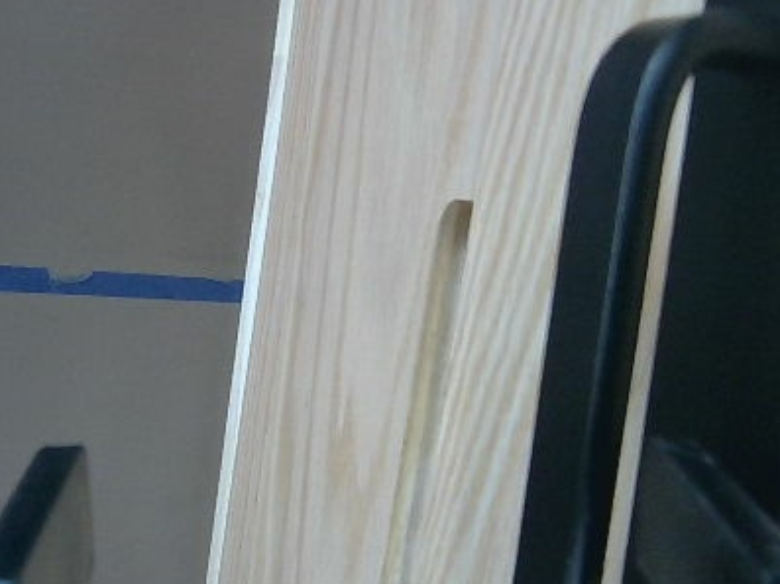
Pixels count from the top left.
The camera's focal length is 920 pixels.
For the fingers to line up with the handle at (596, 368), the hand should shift 3 cm to the right.
